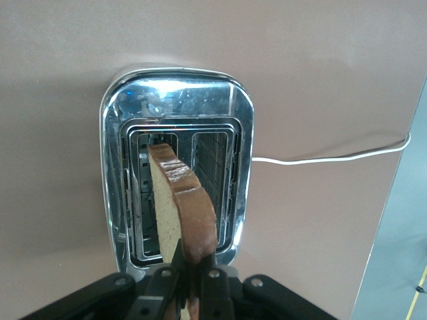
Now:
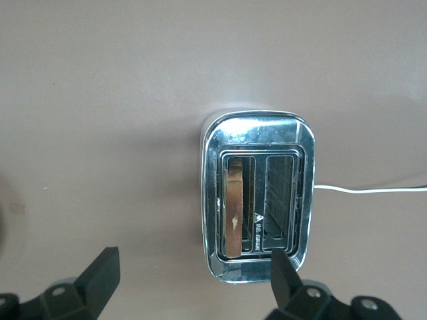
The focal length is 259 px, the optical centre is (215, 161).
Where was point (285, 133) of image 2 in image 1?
[218, 102]
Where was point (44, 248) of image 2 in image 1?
out of view
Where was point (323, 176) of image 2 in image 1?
[258, 147]
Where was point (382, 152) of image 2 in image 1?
[316, 121]
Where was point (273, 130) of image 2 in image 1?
[201, 97]
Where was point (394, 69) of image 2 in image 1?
[335, 29]
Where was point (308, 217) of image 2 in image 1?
[244, 204]
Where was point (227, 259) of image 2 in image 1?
[145, 263]
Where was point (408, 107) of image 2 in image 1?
[344, 72]
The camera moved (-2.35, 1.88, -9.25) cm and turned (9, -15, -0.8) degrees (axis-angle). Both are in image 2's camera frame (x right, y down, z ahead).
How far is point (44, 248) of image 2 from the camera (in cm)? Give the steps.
In image 1: out of view, so can't triangulate
Estimated depth: about 53.1 cm
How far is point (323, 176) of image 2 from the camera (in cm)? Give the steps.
In image 1: (258, 147)
Lens distortion: small
Without the rotation = (258, 147) rotated by (-9, 15, 0.8) degrees = (333, 190)
Disparity in y = 190 - 176 = 14 px
Pixels from centre = 190 - 161 = 29 px
Depth = (focal length * move down - pixels from centre * move ahead) / disparity = (259 * 1.88 - 29 * (-9.25)) / 14 = (486.92 - (-268.25)) / 14 = 755.17 / 14 = 53.9 cm
